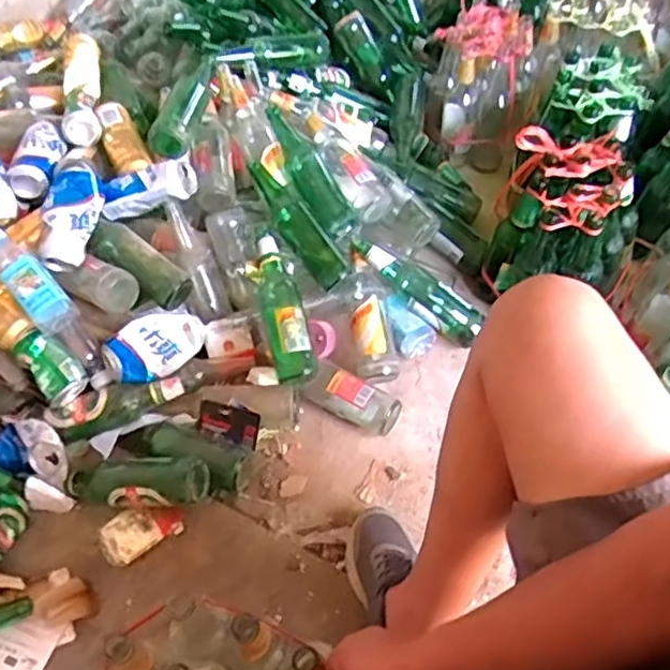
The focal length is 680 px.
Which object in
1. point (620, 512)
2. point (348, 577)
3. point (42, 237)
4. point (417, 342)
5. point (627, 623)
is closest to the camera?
point (627, 623)

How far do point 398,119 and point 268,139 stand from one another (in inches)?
14.48

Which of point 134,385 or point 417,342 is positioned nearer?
point 134,385

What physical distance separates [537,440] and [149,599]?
592mm

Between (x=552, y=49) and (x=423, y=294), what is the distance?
642 millimetres

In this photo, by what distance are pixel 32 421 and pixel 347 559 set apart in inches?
19.19

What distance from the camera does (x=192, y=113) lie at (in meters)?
1.205

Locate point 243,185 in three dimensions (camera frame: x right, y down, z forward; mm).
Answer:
(-163, -266, 1206)

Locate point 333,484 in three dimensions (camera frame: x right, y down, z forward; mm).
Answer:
(-2, 231, 1051)

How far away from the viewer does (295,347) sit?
3.465ft

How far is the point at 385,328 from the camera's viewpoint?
1163 millimetres

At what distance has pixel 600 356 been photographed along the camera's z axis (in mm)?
584

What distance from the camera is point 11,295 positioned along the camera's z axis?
101.6cm

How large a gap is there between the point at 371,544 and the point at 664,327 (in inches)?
22.07

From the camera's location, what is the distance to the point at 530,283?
1.946 ft

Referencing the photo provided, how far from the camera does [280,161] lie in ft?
3.846

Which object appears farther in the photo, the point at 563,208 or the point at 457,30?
the point at 457,30

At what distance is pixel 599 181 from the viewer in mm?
1073

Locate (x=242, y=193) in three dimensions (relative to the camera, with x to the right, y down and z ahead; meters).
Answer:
(-0.166, -0.255, 1.218)

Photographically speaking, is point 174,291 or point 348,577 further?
point 174,291

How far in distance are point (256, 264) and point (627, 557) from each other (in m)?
0.789

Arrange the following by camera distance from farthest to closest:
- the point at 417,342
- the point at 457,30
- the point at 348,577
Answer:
1. the point at 457,30
2. the point at 417,342
3. the point at 348,577

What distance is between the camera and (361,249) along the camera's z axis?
45.86 inches
